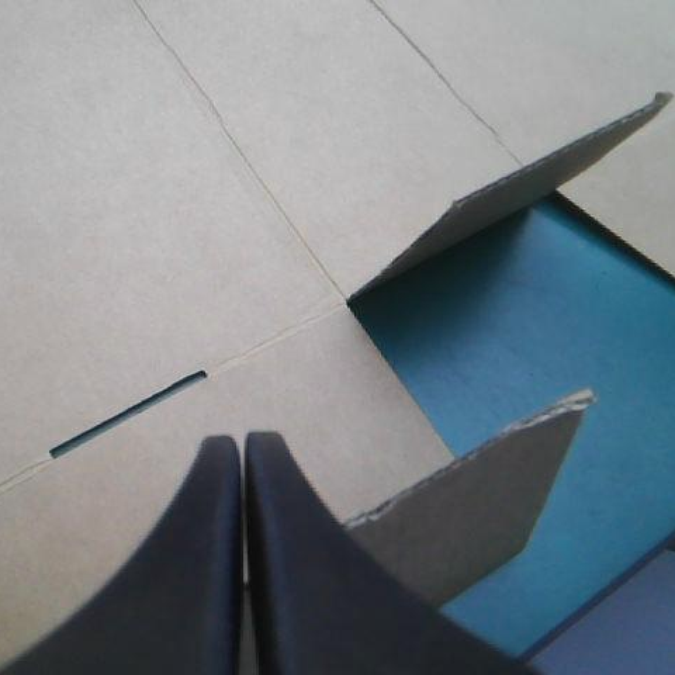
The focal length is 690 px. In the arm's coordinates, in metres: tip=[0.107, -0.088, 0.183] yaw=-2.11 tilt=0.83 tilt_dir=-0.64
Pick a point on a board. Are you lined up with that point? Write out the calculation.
Board: at (73, 213)
Where the gripper would land, going straight down: (204, 558)
Error right in the image ≈ -0.050 m
Error up in the image ≈ 0.127 m
Image right, in the arm's axes = (cos(yaw), sin(yaw)) = (cos(-2.11), sin(-2.11)) = (-0.513, -0.858)
Image up, in the arm's axes = (-sin(yaw), cos(yaw)) = (0.858, -0.513)
Move = error right × image right + error up × image up = -0.050 × (-0.513, -0.858) + 0.127 × (0.858, -0.513) = (0.135, -0.022) m
Goal = tip + move = (0.107, -0.088) + (0.135, -0.022) = (0.242, -0.110) m
Distance to move = √(0.135² + (-0.022)²) = 0.137 m
Lined up (within 0.02 m)? 0.137 ≥ 0.02, so no
